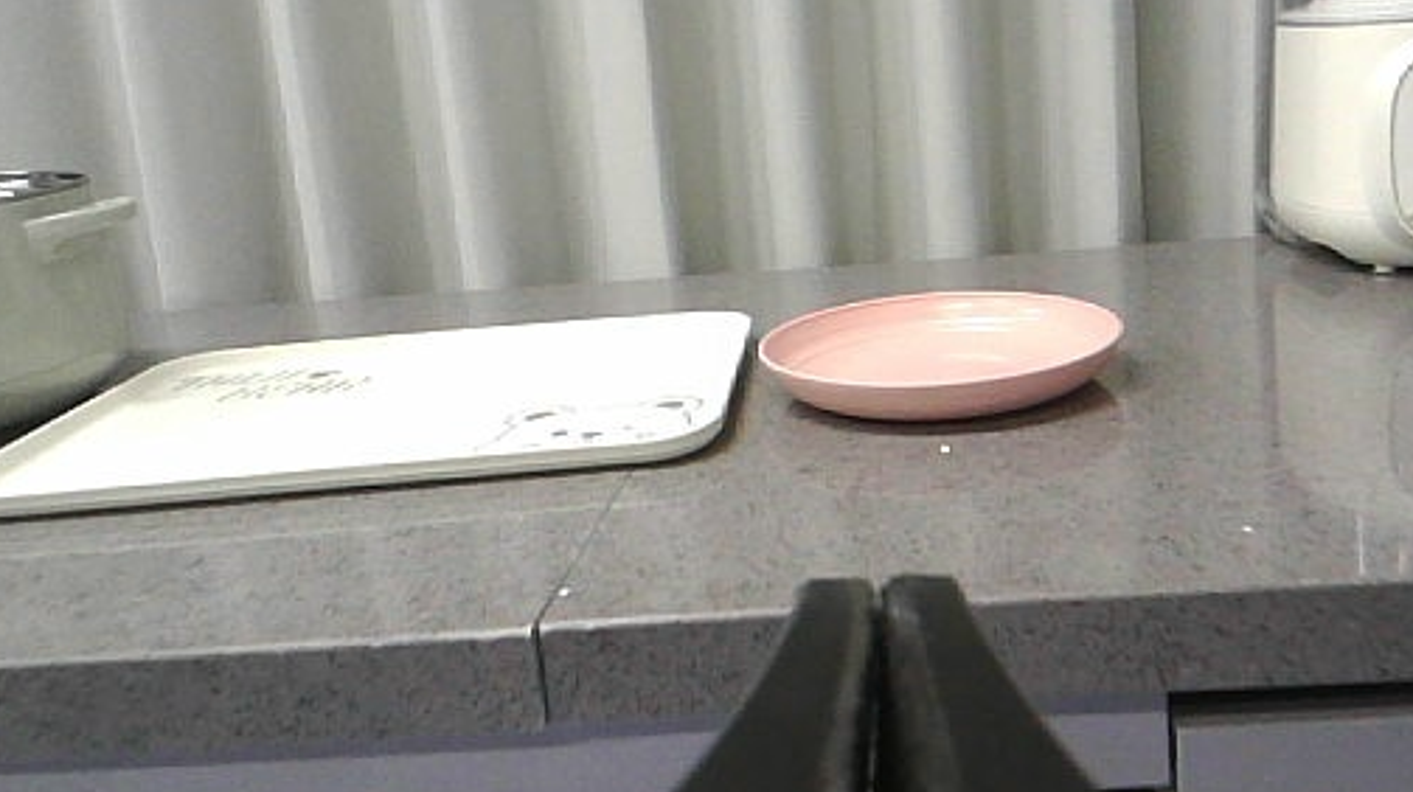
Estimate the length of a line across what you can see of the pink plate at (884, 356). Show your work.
Actual size ≈ 18.8 cm
Endpoints: (759, 356), (1111, 356)
Size in pixels = 1111 − 759 = 352 px
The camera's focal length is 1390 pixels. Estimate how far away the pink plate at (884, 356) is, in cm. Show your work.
Depth = focal length × actual size / size in pixels = 1390 × 18.8 / 352 = 74.2 cm
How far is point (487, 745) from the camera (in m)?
0.52
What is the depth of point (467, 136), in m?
1.11
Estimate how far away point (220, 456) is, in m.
0.71
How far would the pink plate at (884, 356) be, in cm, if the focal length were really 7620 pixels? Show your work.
Depth = focal length × actual size / size in pixels = 7620 × 18.8 / 352 = 407.0 cm
